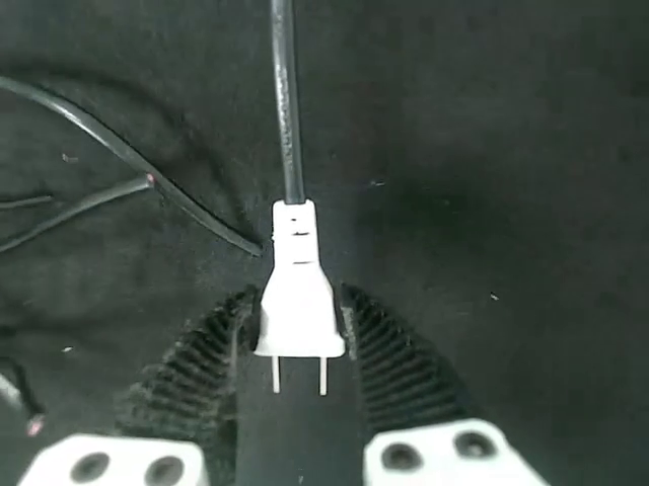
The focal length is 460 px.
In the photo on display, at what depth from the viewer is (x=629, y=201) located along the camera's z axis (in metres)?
0.17

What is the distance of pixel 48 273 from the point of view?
169mm

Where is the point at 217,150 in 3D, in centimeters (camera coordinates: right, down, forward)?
(-3.5, -3.0, 16.0)

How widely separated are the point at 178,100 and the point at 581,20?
13.9 cm

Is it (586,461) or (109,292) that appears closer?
(109,292)

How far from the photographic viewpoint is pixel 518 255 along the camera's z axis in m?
0.18

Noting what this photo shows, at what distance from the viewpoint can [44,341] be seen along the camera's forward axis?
17.6 cm

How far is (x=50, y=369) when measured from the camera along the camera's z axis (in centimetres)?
17.9

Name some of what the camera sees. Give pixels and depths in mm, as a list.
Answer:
- white two-prong plug [296, 305]: 125 mm

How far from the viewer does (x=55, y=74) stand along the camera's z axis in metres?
0.15

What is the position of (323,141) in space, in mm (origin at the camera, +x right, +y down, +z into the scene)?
(2, -33, 161)

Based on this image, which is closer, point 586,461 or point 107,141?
point 107,141

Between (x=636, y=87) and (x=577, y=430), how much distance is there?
0.14 metres

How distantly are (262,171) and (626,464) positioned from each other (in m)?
0.21

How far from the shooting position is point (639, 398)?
0.20m

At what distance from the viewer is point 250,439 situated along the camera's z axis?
0.19 metres

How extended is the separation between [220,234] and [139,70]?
6.1 centimetres
